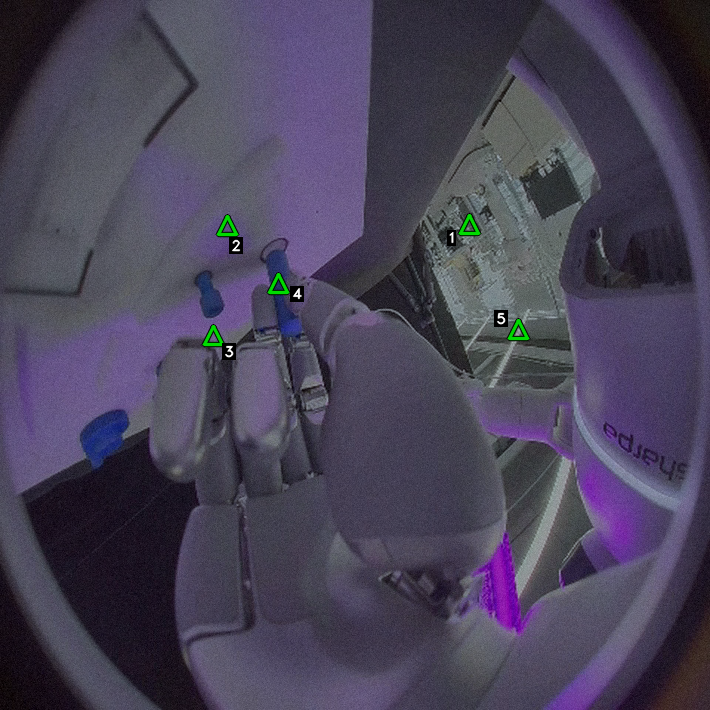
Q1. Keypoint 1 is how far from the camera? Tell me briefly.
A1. Keypoint 1 sits 256.1 cm from the camera.

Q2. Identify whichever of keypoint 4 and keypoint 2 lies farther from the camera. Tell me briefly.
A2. For keypoint 4 versus keypoint 2, the deeper object is keypoint 4.

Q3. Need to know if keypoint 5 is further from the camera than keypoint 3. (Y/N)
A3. Y

